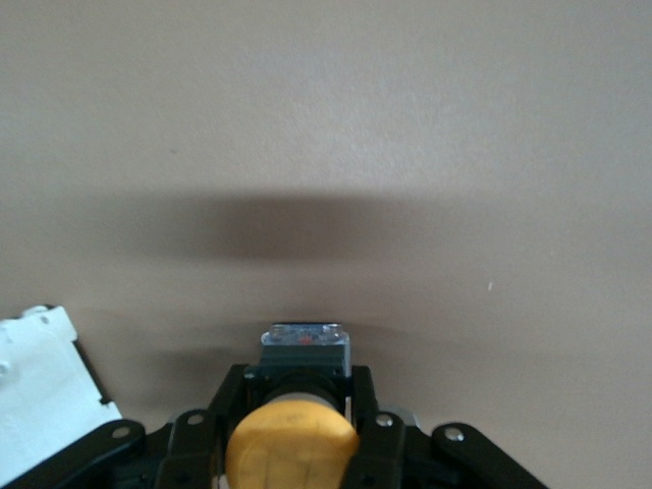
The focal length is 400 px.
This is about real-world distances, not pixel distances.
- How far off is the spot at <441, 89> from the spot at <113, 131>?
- around 142 mm
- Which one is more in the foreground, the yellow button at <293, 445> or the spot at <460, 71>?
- the yellow button at <293, 445>
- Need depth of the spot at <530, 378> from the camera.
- around 187 mm
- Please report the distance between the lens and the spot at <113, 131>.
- around 170 mm
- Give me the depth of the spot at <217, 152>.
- around 171 mm
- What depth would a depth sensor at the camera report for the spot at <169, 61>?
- around 165 mm
